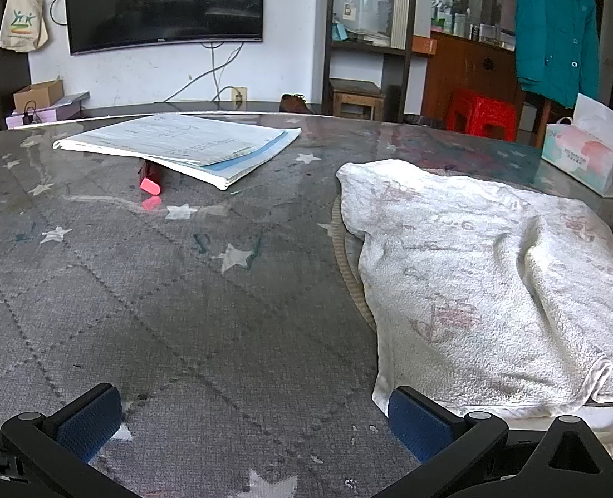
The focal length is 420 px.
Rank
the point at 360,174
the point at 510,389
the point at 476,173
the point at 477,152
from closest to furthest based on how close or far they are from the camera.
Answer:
the point at 510,389
the point at 360,174
the point at 476,173
the point at 477,152

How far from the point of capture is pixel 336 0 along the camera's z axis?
1.694 meters

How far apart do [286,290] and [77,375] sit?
117mm

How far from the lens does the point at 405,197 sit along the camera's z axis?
0.346m

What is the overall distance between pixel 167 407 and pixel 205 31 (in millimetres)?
2269

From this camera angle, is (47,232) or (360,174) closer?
(47,232)

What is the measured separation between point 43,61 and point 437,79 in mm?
2284

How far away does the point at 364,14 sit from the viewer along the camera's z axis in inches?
68.59

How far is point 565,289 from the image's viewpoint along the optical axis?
0.836ft

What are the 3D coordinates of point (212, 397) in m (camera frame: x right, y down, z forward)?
(-0.038, 0.060, 0.159)

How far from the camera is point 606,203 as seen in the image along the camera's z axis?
437mm

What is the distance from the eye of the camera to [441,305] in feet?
0.745

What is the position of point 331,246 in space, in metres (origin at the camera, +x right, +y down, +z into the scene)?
(0.016, -0.002, 0.267)

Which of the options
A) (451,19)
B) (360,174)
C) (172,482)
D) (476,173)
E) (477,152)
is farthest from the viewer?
(451,19)

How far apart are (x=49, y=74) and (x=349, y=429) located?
2.601 m

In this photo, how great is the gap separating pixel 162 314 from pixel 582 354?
23.1 cm

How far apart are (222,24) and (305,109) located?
0.694 meters

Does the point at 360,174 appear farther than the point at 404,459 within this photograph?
Yes

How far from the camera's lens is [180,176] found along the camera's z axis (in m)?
0.346

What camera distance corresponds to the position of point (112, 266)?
22.9 centimetres

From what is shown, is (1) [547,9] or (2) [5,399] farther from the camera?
(1) [547,9]

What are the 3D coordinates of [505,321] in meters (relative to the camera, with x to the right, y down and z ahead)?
(0.117, 0.039, 0.220)

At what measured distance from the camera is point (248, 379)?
0.169 meters
